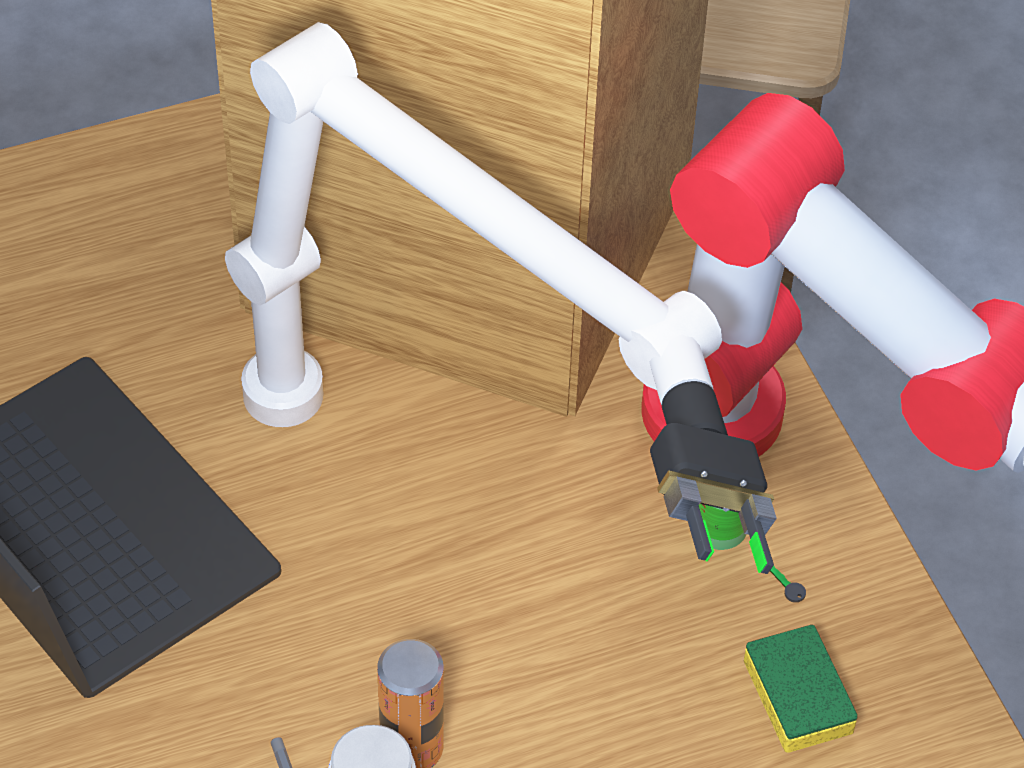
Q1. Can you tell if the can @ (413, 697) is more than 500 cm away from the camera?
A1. no

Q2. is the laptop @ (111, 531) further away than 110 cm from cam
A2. yes

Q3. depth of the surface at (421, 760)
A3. 218 cm.

